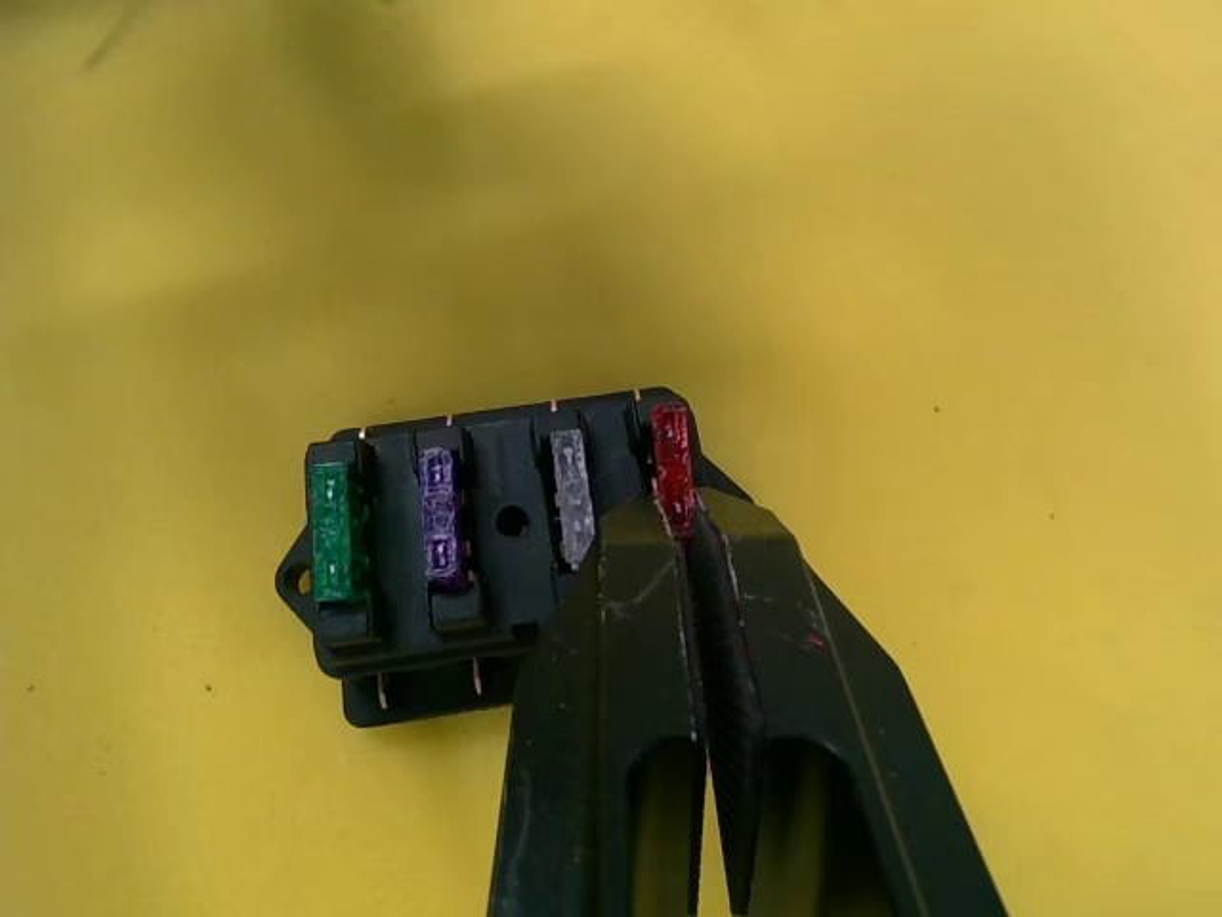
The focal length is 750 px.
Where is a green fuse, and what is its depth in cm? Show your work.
Position in the image: (337, 574)
Edge pixels: (336, 463), (339, 600)
Size in the image = √((339 - 336)² + (600 - 463)²) = 137 px
Actual size ≈ 2.0 cm
Distance = focal length · actual size / size in the image = 750 · 2.0 / 137 = 10.9 cm
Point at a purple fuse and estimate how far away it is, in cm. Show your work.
Position in the image: (440, 495)
Edge pixels: (437, 447), (446, 586)
Size in the image = √((446 - 437)² + (586 - 447)²) = 139 px
Actual size ≈ 2.1 cm
Distance = focal length · actual size / size in the image = 750 · 2.1 / 139 = 11.3 cm
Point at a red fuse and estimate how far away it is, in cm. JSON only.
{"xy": [669, 419], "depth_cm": 10.6}
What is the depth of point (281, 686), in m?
0.12
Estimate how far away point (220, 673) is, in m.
0.12
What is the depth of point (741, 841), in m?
0.06
